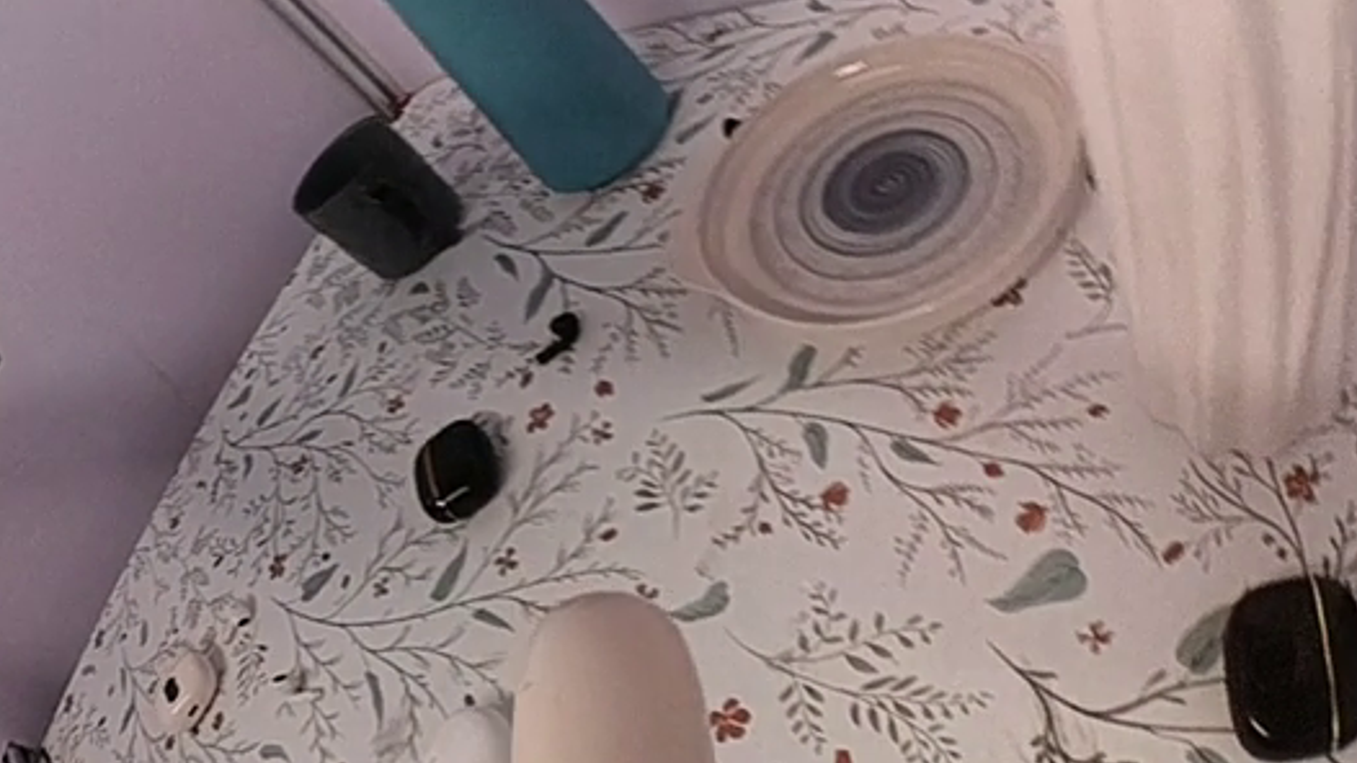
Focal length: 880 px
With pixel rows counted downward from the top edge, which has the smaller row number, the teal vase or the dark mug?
The teal vase
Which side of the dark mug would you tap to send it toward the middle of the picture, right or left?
Left
